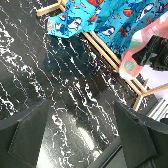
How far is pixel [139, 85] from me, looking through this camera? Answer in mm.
660 millimetres
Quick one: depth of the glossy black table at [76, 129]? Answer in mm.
462 millimetres
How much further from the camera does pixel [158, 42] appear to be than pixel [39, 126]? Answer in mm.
291 millimetres
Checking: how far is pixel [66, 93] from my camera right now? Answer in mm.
495 millimetres
